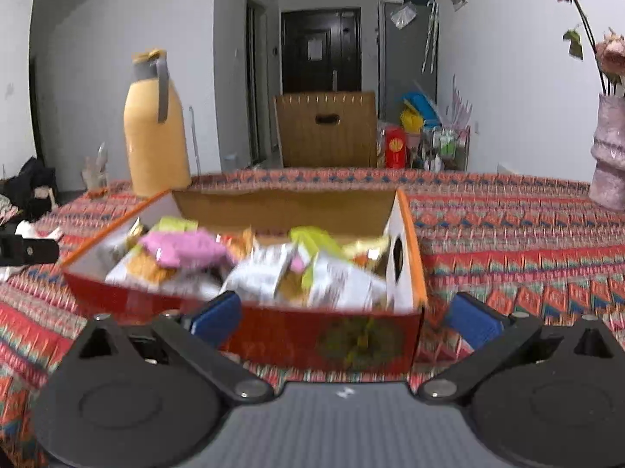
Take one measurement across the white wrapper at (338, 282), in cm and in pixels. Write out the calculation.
Real span ≈ 5.8 cm
Edge pixels: (313, 279), (386, 289)
Span in the image = √((386 − 313)² + (289 − 279)²) = 74 px
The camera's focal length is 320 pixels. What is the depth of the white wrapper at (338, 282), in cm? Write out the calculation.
Depth = focal length × real span / span in the image = 320 × 5.8 / 74 = 25.1 cm
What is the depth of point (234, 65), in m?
2.846
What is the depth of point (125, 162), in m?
2.749
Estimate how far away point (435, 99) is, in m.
2.845
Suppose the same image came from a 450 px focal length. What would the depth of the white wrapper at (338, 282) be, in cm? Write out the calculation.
Depth = focal length × real span / span in the image = 450 × 5.8 / 74 = 35.3 cm
